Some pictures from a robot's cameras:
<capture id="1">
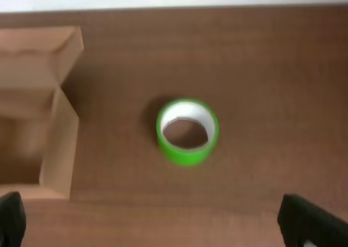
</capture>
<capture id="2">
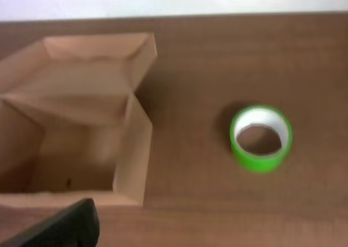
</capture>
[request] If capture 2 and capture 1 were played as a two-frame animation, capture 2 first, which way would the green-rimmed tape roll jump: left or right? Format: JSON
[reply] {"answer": "left"}
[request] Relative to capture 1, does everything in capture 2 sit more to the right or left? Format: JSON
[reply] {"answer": "right"}
